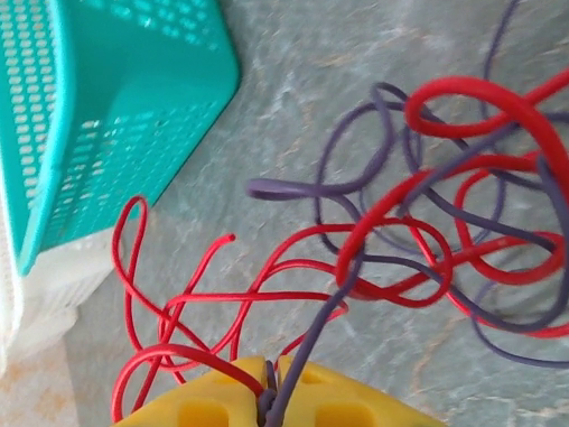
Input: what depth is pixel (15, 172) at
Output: about 366 millimetres
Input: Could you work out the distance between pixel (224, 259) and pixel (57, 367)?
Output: about 687 millimetres
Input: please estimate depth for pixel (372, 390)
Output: about 77 millimetres
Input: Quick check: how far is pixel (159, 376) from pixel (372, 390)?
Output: about 372 millimetres
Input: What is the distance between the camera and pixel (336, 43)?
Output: about 194 millimetres
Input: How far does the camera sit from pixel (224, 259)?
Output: about 289 millimetres
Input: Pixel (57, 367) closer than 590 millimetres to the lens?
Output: no
